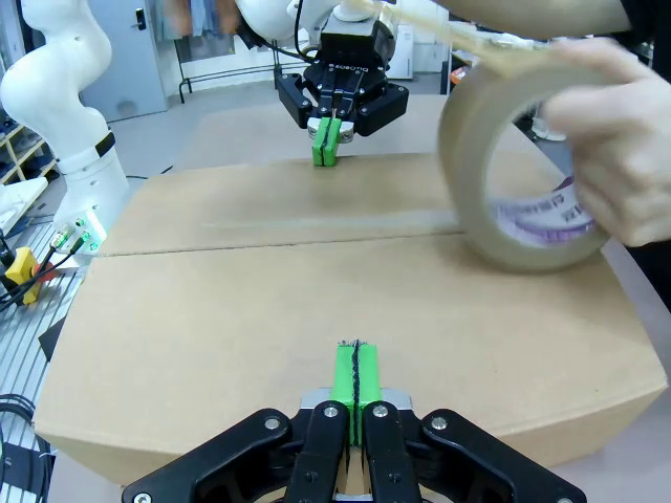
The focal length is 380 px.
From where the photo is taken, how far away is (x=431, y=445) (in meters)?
0.086

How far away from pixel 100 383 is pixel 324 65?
315 mm

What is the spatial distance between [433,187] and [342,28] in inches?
6.54

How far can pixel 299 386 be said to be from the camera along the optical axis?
0.159 metres

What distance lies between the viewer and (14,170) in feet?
6.911

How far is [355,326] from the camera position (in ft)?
0.601

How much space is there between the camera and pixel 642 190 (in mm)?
130

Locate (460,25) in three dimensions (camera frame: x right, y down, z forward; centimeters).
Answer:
(102.2, -193.2, 258.2)

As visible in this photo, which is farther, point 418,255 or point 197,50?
point 197,50

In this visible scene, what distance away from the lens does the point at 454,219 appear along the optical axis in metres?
0.243

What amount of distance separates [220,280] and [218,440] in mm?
139

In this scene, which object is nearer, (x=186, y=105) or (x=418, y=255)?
(x=418, y=255)

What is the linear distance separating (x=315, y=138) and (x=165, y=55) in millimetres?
3975

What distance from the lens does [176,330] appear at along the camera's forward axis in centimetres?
18.5

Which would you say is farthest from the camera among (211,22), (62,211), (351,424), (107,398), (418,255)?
(211,22)

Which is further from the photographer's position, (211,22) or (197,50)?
(197,50)

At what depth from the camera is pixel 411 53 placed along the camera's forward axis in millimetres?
3338

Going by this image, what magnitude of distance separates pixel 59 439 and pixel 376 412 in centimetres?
16.9

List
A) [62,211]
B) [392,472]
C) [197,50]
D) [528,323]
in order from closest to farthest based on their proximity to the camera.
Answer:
[392,472], [528,323], [62,211], [197,50]

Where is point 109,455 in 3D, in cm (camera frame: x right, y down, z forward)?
(-11.4, 9.7, 14.9)

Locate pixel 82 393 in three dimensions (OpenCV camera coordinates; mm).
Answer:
(-130, 68, 156)

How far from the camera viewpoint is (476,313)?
184 millimetres

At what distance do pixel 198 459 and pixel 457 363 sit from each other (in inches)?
4.89
